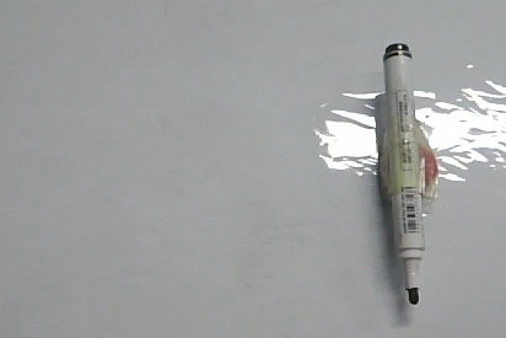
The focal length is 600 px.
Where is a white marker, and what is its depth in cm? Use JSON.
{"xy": [409, 166], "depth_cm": 30.8}
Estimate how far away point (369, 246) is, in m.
0.32
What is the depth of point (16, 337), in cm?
30.1
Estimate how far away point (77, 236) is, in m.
0.32
